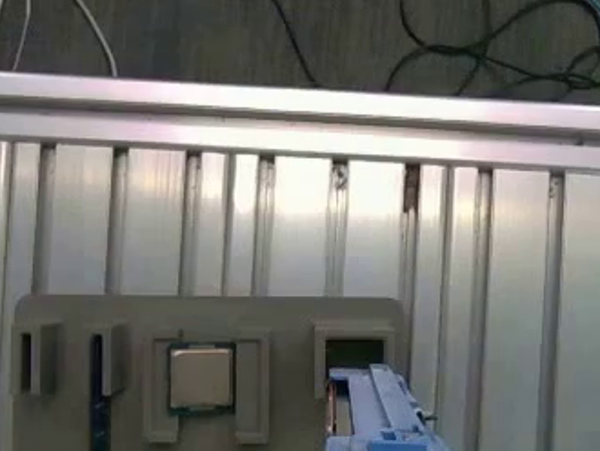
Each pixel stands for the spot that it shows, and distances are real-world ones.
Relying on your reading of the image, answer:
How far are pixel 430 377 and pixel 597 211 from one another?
130mm

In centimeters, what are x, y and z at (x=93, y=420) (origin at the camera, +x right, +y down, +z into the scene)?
(-10.2, 9.8, 36.0)

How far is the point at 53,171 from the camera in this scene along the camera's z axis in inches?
16.02

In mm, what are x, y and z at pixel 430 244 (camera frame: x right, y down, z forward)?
(72, 11, 393)

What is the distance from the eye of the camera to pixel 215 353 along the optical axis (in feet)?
1.230

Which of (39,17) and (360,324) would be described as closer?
(360,324)

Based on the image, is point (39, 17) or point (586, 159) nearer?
point (586, 159)

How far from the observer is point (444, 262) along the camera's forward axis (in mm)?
394

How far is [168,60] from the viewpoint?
127.8 cm

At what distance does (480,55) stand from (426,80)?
105 mm

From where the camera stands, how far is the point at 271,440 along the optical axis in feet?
1.238

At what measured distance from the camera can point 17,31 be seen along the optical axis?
129.3cm

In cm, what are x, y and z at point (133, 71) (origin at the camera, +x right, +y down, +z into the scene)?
(-28.6, -26.4, 128.0)

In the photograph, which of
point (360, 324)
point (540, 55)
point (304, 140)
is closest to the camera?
point (360, 324)

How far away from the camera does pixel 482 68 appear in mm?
1253

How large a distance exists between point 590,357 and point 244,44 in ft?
3.281

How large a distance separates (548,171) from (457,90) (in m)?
0.893

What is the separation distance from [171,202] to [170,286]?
4.6 centimetres

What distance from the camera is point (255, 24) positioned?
1275mm

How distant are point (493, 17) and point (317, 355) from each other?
3.439 ft

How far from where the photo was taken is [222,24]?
50.28 inches

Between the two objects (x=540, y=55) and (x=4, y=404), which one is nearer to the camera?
(x=4, y=404)

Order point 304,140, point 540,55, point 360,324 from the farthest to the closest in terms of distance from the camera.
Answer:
1. point 540,55
2. point 304,140
3. point 360,324
